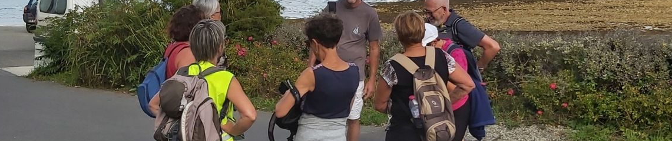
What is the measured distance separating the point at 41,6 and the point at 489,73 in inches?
571

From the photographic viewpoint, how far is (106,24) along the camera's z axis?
11.9 m

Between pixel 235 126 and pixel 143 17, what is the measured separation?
25.6 feet

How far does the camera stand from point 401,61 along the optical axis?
468cm

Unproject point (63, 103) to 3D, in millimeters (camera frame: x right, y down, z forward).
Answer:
(-3079, 375, 10638)

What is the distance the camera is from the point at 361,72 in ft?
22.4

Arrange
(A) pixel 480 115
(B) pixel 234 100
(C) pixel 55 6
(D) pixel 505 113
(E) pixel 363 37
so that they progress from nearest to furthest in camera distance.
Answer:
1. (B) pixel 234 100
2. (A) pixel 480 115
3. (E) pixel 363 37
4. (D) pixel 505 113
5. (C) pixel 55 6

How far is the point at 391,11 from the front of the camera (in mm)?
36504

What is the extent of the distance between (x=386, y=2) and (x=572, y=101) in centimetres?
3599

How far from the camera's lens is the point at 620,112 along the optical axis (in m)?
7.80

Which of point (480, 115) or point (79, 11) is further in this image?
point (79, 11)

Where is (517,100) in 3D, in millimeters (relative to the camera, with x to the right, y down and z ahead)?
(1667, 273, 8762)

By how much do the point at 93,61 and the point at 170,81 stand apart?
811 cm

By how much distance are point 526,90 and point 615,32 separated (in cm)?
104

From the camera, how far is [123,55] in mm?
11990

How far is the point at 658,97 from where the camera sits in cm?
764

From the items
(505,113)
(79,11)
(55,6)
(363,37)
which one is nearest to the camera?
(363,37)

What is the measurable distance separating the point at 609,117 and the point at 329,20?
407 cm

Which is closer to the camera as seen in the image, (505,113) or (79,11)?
(505,113)

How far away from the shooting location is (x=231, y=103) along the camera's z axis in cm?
451

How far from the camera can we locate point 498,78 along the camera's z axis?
9.14m

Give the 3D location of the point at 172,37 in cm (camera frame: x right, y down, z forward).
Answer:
(-87, -17, 504)
